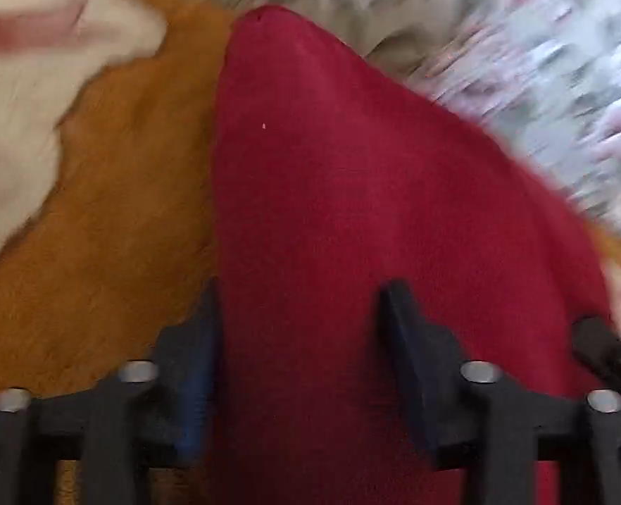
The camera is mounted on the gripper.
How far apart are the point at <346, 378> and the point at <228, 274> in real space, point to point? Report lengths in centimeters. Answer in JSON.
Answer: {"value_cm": 4.1}
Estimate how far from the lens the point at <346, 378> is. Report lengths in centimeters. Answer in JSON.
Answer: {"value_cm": 10.2}
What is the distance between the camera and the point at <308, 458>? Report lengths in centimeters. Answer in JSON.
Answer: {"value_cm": 9.2}
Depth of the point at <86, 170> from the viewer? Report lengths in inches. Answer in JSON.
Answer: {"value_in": 5.8}
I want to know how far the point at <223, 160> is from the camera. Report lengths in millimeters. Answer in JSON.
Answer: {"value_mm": 136}
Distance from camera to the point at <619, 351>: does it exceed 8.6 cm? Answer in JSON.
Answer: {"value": true}
